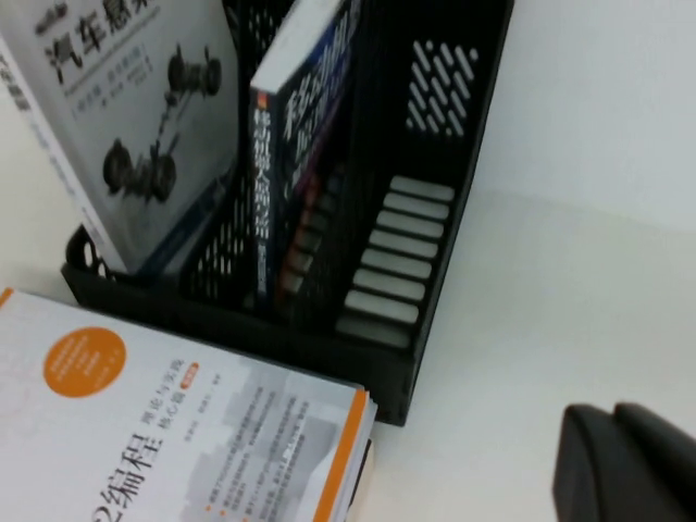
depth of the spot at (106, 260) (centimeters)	47.4
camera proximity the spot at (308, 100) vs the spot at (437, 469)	spot at (308, 100)
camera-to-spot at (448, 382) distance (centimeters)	50.6
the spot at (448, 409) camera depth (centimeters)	49.2
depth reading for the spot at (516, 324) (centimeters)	53.7
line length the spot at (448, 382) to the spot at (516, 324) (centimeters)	7.9
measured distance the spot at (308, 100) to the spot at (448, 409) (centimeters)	25.0
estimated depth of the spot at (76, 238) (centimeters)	46.8
